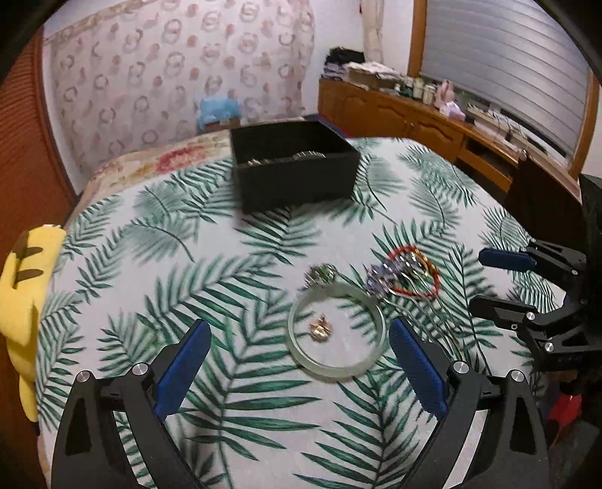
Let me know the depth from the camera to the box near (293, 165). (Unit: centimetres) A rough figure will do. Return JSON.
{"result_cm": 20}
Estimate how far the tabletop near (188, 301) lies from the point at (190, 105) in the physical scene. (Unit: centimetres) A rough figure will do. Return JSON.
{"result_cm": 202}
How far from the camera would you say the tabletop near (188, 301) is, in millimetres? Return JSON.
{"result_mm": 165}
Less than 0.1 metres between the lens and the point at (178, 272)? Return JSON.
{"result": false}
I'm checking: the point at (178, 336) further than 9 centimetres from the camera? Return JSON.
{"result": true}
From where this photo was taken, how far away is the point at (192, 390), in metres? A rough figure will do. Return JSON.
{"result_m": 0.12}
